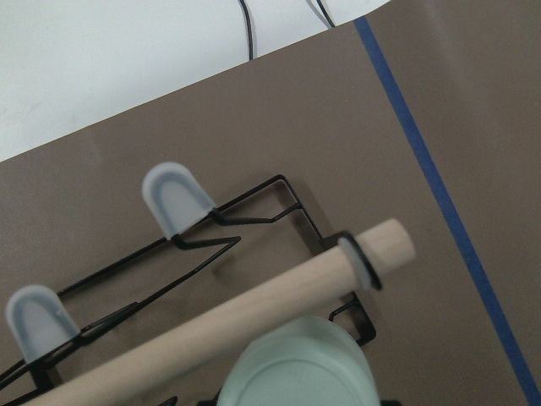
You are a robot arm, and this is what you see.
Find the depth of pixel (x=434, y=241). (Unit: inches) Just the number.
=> 11.3
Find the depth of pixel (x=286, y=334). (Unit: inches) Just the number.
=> 6.5
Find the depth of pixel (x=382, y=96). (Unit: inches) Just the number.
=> 11.9
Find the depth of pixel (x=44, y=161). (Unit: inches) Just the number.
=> 12.4
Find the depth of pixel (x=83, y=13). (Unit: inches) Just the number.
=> 17.4
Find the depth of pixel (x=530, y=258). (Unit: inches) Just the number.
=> 11.1
